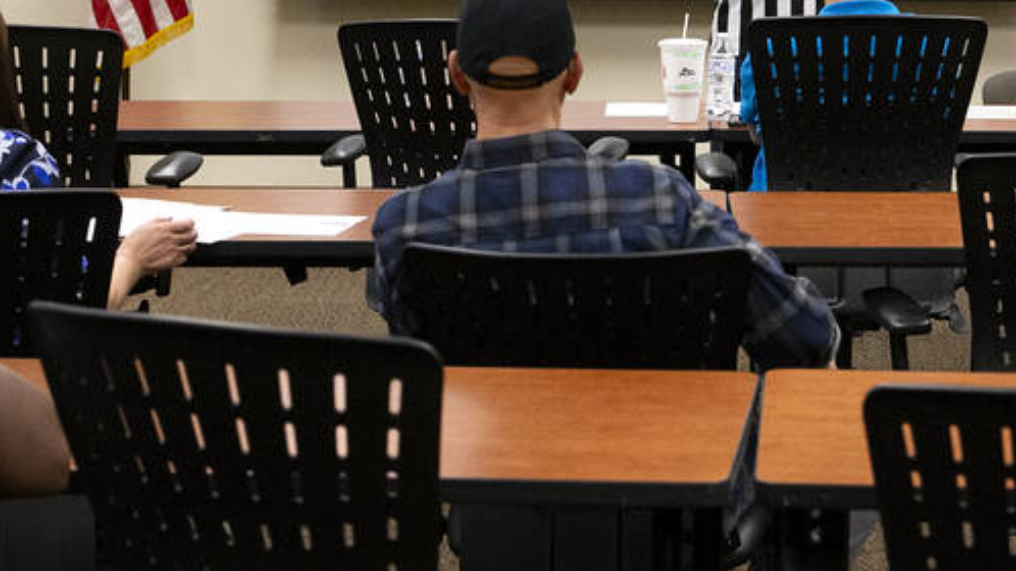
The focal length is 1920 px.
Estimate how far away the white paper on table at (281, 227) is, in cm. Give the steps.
Edges: (197, 224), (366, 224)
Physical size ≈ 30.1 cm
Apparent size = 366 − 197 = 169 px
Distance from the camera = focal length × physical size ÷ apparent size = 1920 × 30.1 ÷ 169 = 342.0 cm
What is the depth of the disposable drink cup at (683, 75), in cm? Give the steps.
Edges: (683, 37), (683, 124)
Physical size ≈ 21.2 cm
Apparent size = 124 − 37 = 87 px
Distance from the camera = focal length × physical size ÷ apparent size = 1920 × 21.2 ÷ 87 = 467.9 cm
